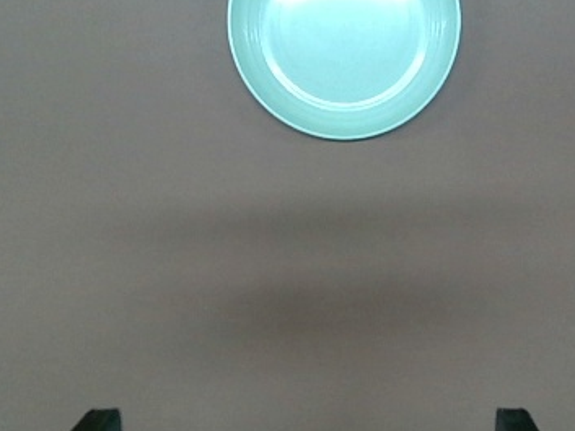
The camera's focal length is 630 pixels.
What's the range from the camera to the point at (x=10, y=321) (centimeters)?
63.4 cm.
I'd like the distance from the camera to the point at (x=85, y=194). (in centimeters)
59.9 cm.
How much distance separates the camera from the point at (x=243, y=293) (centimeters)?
60.8 cm.
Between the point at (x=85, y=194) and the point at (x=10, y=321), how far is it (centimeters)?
14.8 cm.
